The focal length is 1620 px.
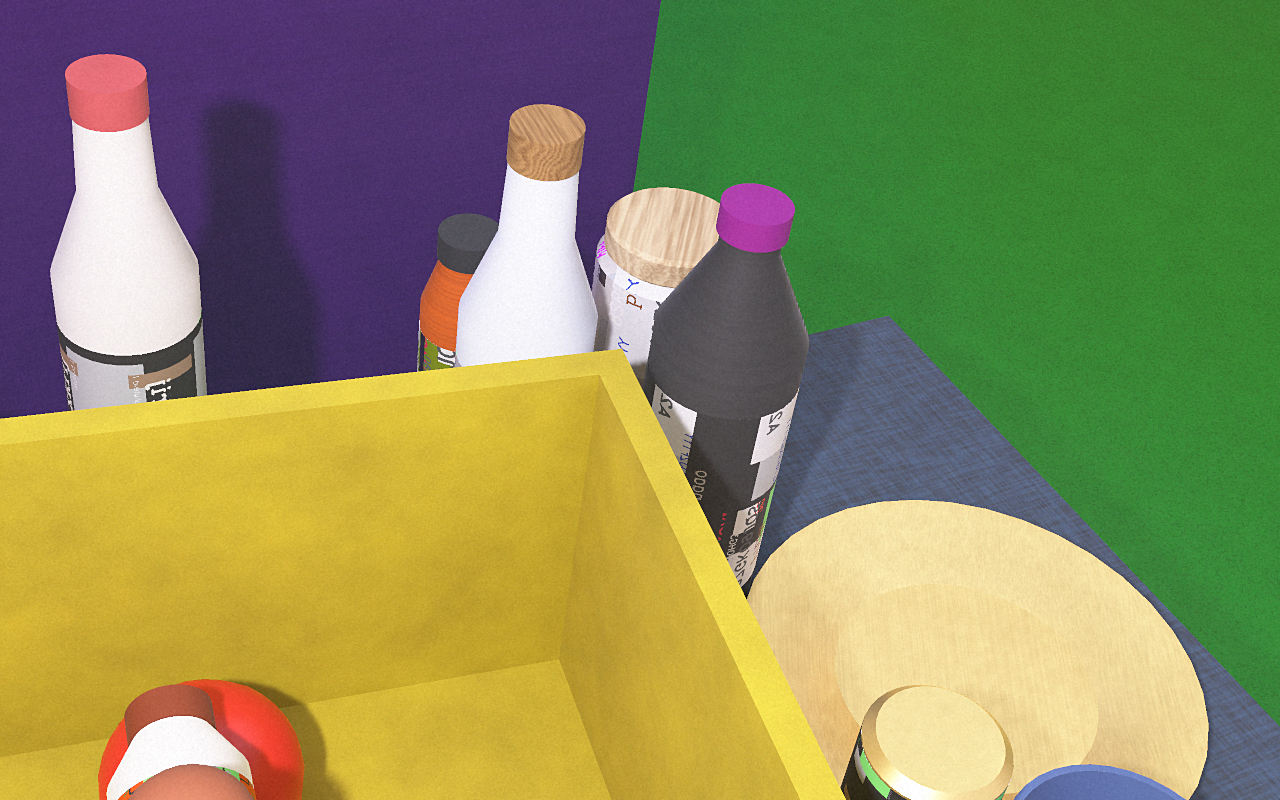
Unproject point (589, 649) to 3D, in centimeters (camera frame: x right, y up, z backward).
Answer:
(-2.1, -10.5, -67.7)

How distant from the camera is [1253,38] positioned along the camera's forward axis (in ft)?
10.032

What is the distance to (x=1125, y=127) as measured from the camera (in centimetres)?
272.8

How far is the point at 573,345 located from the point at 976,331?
5.337ft

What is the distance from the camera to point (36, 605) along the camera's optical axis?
1.979ft

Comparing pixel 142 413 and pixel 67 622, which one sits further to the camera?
pixel 67 622

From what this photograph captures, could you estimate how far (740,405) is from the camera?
670mm

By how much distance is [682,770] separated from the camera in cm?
58.0

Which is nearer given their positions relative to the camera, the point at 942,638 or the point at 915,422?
the point at 942,638

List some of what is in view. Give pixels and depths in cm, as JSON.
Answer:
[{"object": "plate", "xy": [981, 638], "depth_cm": 76.9}]

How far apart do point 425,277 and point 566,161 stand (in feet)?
1.952

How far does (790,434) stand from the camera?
871 millimetres

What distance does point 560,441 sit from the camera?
0.636 meters

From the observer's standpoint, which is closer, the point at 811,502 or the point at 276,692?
the point at 276,692

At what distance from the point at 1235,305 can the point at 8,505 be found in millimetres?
2104

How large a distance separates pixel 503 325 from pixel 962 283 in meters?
1.729

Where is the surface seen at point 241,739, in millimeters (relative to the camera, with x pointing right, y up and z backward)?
(-145, -123, -587)

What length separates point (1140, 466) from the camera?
80.78 inches
